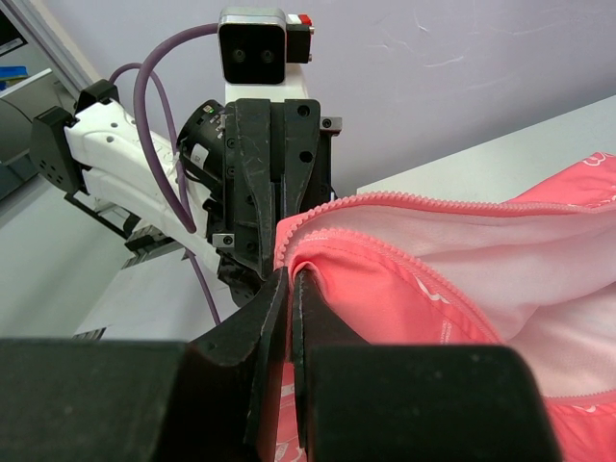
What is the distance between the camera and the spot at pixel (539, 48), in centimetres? 57.3 cm
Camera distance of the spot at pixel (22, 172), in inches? 90.7 in
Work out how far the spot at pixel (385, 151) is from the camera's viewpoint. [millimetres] 708 mm
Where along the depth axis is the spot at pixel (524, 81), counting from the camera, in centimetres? 60.4 cm
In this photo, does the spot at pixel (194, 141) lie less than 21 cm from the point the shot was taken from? no
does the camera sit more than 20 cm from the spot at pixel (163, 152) yes
